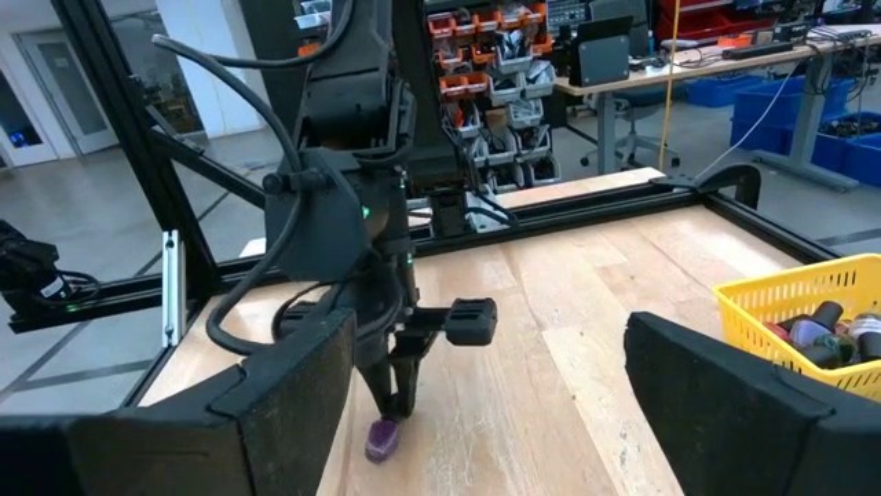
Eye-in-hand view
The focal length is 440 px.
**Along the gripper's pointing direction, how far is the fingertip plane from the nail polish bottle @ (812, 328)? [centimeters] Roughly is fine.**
About 20 cm.

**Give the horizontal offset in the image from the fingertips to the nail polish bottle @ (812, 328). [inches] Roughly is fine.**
11 in right.

